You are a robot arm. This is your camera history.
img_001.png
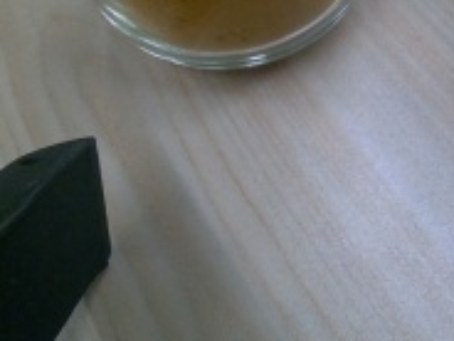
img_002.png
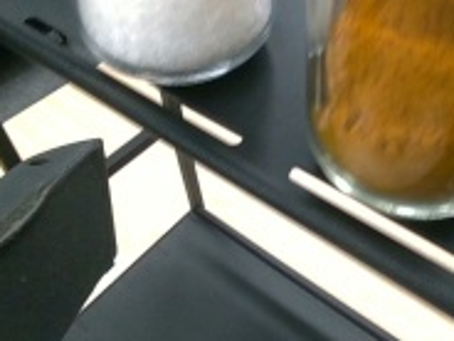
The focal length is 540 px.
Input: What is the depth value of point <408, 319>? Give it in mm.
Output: Around 416 millimeters
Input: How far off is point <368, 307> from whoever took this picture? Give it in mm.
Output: Around 427 millimeters
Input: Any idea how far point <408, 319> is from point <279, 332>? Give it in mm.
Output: Around 102 millimeters
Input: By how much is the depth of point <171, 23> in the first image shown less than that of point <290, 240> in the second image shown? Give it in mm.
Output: 336 millimeters
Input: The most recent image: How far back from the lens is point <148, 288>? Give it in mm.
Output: Around 460 millimeters
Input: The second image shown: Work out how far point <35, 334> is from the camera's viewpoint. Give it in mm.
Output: Around 79 millimeters
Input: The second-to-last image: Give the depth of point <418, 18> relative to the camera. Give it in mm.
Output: Around 161 millimeters
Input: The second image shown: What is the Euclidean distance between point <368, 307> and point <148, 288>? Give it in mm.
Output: Around 178 millimeters
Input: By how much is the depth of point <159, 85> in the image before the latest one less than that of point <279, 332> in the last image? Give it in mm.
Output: 256 millimeters
